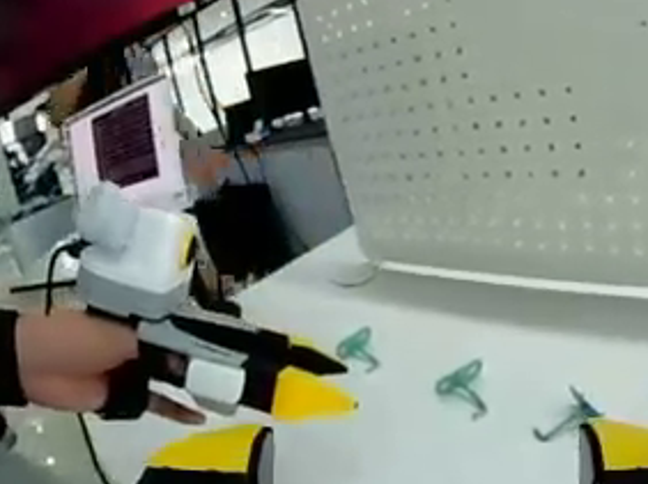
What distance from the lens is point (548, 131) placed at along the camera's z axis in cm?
39.6

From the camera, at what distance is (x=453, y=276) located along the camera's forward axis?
56.2 cm

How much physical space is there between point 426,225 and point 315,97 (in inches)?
102.27

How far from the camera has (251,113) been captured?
2979 millimetres

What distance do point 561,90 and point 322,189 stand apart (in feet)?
6.89

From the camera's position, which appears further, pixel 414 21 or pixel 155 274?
pixel 414 21

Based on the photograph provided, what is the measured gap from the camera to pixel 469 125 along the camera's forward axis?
45.5cm

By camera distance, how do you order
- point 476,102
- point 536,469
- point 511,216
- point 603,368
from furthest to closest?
point 511,216 → point 476,102 → point 603,368 → point 536,469

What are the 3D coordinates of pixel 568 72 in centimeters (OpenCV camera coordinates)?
(20.4, -14.4, 35.5)

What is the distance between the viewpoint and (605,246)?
1.313 ft

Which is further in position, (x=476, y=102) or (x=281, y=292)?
(x=281, y=292)

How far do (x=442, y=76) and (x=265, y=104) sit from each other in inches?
102.43

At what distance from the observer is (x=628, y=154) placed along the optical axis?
0.35 metres

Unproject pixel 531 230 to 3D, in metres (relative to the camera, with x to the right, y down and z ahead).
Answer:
(0.206, -0.010, 0.454)

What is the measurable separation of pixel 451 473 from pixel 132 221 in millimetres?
259

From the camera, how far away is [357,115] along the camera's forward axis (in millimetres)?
565

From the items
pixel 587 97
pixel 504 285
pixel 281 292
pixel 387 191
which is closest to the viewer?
pixel 587 97

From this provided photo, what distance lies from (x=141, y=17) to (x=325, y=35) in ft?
1.10

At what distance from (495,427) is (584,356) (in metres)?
0.10

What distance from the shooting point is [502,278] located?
0.51m

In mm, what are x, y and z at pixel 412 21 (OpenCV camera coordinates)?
(83, -223, 449)

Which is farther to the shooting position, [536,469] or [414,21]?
[414,21]

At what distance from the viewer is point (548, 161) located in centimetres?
40.9
